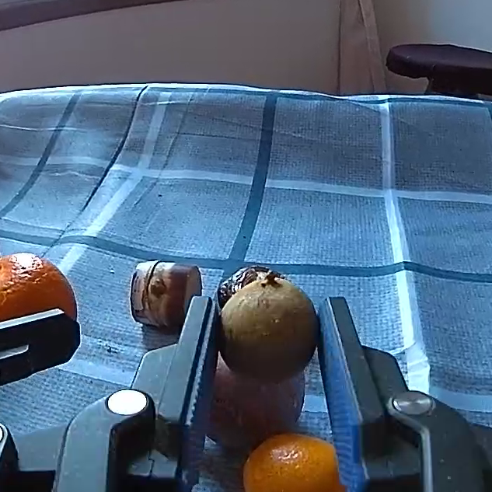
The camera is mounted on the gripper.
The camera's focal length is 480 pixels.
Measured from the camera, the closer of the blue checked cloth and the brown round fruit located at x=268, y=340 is the brown round fruit.
